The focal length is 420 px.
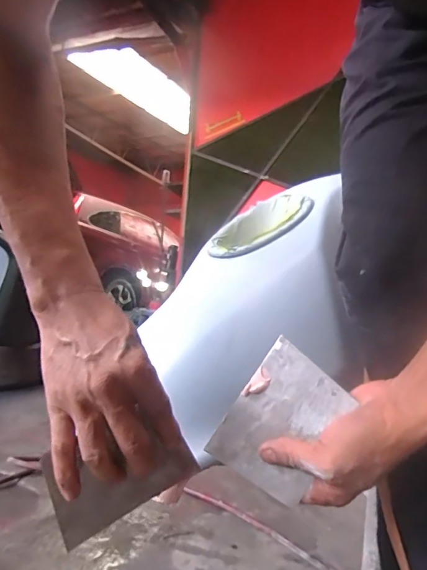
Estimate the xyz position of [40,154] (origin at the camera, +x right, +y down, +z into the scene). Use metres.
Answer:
(-0.148, -0.111, 0.355)

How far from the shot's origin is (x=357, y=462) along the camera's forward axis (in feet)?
0.97

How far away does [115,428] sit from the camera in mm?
305

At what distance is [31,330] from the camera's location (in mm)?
1745

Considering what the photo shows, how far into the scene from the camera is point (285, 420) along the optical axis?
1.183 feet

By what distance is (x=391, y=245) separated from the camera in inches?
13.72

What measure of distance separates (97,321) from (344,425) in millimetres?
207

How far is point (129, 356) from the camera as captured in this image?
0.32m

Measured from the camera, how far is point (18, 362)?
1708 mm

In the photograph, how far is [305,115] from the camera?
101.66 inches

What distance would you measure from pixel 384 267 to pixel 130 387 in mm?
228

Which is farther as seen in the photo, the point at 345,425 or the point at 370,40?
the point at 370,40

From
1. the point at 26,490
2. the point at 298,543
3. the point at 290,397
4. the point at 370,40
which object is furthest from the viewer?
the point at 26,490

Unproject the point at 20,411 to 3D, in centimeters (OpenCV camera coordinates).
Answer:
(-67.9, 44.4, 145.9)

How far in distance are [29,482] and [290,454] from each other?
0.87 m

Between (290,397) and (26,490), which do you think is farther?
(26,490)

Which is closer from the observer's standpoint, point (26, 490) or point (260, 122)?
point (26, 490)

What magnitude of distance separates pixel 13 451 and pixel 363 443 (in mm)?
1169

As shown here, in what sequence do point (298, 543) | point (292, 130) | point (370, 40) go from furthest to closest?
point (292, 130), point (298, 543), point (370, 40)

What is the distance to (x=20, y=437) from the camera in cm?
126.3

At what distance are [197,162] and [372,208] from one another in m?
2.63

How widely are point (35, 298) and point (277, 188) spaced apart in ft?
8.11

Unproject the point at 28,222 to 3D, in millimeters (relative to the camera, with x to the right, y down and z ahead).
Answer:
(-147, -49, 328)
